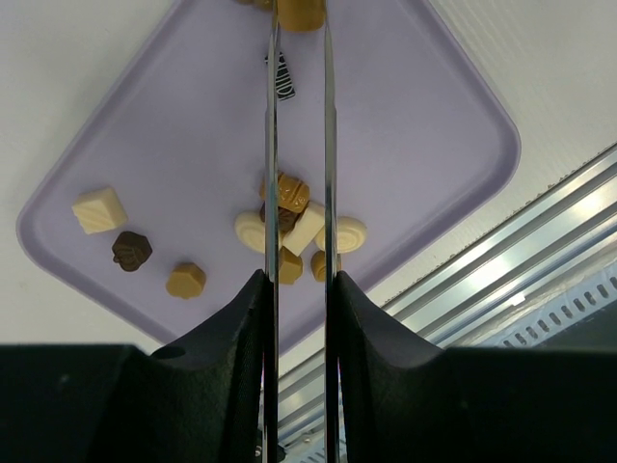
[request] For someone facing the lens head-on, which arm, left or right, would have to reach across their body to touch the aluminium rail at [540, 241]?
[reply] right
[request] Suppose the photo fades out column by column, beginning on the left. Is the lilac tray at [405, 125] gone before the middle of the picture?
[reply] no
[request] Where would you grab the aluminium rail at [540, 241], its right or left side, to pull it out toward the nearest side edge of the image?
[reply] right
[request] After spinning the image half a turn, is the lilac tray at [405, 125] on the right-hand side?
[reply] no
